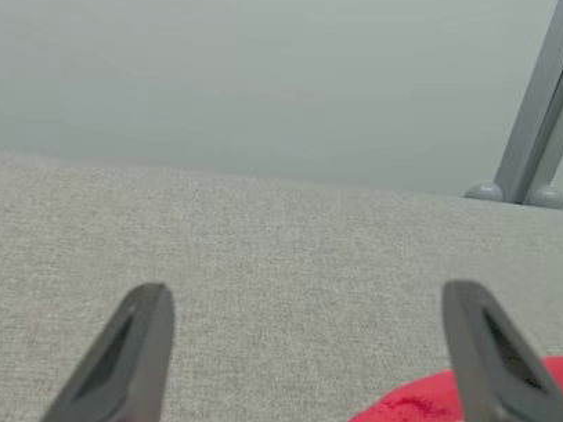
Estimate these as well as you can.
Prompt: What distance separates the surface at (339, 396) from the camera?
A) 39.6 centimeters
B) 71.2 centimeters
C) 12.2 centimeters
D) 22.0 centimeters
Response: D) 22.0 centimeters

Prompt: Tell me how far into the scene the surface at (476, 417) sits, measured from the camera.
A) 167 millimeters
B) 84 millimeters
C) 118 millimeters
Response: B) 84 millimeters

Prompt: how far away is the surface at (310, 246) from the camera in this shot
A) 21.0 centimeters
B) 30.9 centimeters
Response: B) 30.9 centimeters

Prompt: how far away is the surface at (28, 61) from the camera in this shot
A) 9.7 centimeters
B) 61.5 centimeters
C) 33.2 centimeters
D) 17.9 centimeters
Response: B) 61.5 centimeters

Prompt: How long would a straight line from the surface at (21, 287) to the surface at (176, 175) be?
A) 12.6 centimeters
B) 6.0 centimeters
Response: A) 12.6 centimeters

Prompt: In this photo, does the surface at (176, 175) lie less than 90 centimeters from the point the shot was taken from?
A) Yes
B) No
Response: A) Yes

